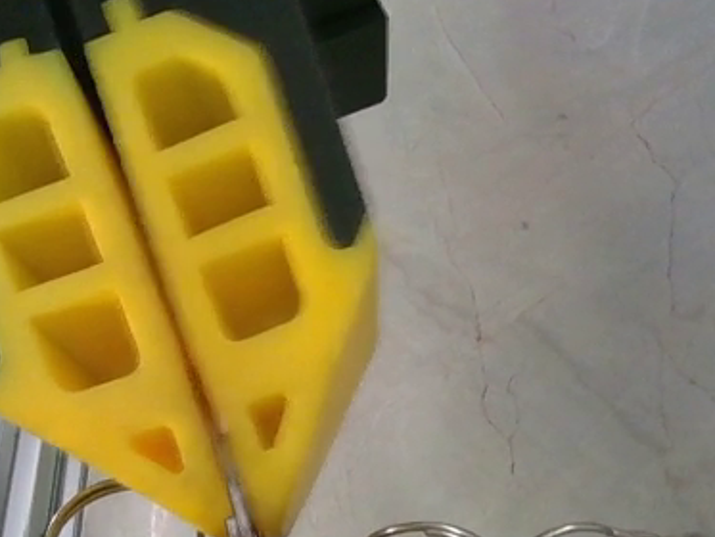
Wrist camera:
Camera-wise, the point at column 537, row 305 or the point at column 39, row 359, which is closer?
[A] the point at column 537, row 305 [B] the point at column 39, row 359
[B]
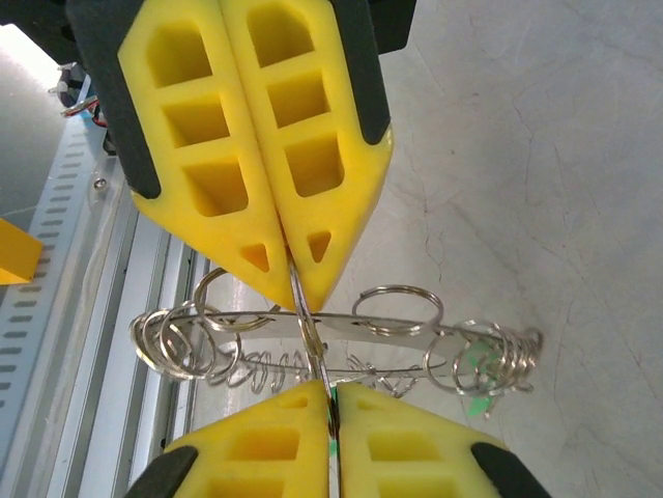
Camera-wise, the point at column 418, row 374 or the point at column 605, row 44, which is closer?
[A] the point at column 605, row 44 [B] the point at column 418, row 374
[B]
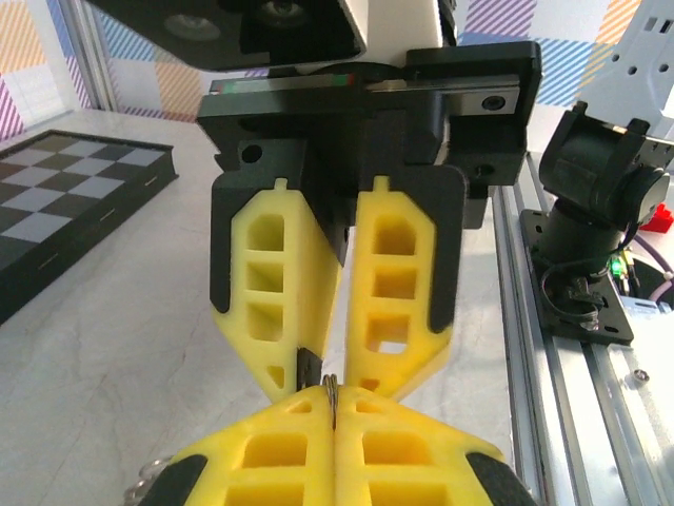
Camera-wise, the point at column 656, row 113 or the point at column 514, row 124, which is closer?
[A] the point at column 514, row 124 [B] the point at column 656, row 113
[A]
